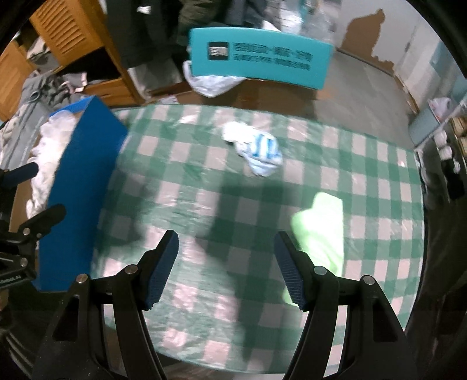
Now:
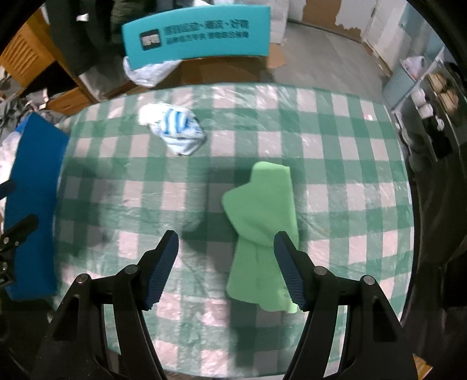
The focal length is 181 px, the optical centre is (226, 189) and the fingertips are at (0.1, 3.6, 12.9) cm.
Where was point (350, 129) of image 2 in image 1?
[386, 173]
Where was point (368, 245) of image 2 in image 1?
[388, 268]
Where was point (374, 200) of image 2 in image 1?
[397, 232]
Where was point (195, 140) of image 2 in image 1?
[277, 166]
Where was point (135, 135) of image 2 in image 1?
[211, 147]
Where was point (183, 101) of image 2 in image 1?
[262, 125]
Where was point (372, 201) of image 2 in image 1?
[395, 234]
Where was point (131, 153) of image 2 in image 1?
[206, 163]
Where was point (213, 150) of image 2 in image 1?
[285, 176]
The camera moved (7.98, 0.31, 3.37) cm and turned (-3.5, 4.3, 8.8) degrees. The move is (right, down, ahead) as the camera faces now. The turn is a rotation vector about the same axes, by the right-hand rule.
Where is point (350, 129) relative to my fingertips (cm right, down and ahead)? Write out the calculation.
In image 1: (386, 173)
Lens distortion: too large to triangulate
Depth by eye ≈ 21.2 cm
Right of the camera ≈ 18.5 cm
Down from the camera ≈ -8.8 cm
From the fingertips = (right, down, depth) − fingertips = (18.5, -8.8, 21.2) − (0.1, 3.6, 12.9) = (18.4, -12.4, 8.3) cm
Would the fingertips close on that exact spot? no
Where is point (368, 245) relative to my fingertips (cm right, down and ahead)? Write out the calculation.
In image 1: (388, 268)
Lens distortion: too large to triangulate
Depth by eye ≈ 17.5 cm
Right of the camera ≈ 18.9 cm
Down from the camera ≈ 7.5 cm
From the fingertips = (right, down, depth) − fingertips = (18.9, 7.5, 17.5) − (0.1, 3.6, 12.9) = (18.8, 3.9, 4.6) cm
Would the fingertips close on that exact spot? no
